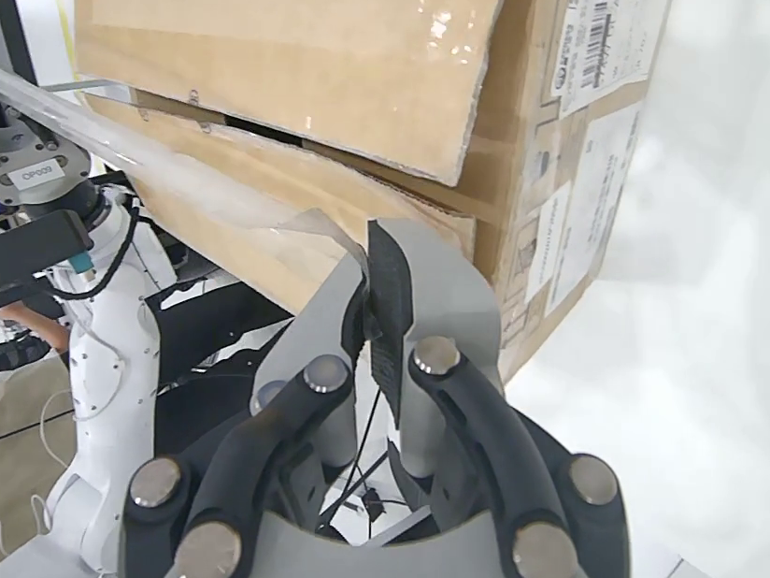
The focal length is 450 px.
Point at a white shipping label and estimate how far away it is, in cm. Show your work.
Location: (601, 175)
Opposite edges: (567, 296), (617, 112)
Span in pixels = √((617 − 567)² + (296 − 112)²) = 191 px
Actual span ≈ 10.1 cm
Depth = focal length × actual span / span in pixels = 450 × 10.1 / 191 = 23.8 cm
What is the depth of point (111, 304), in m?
0.443
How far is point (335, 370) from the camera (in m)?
0.085
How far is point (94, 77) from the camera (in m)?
0.276
